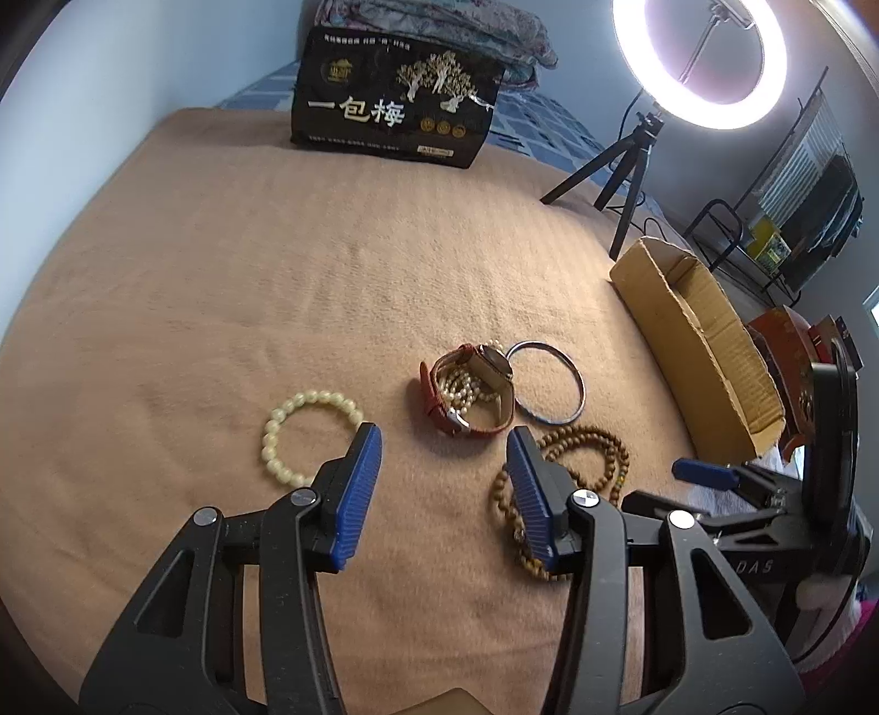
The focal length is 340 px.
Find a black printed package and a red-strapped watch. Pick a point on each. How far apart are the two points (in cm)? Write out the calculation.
Black printed package: at (371, 93), depth ≈ 29.2 cm
Red-strapped watch: at (487, 363), depth ≈ 20.9 cm
Offset across the image ≈ 31.0 cm
Depth offset = 29.2 - 20.9 = 8.3 cm
Straight-line distance = sqrt(offset across the image^2 + depth offset^2) = sqrt(31.0^2 + 8.3^2) = 32.1 cm
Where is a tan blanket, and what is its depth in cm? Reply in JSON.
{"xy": [236, 271], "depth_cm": 21.1}
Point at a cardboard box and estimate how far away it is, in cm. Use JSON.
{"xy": [712, 366], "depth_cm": 22.2}
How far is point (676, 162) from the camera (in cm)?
140.9
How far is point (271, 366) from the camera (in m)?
0.184
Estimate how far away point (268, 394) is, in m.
0.175
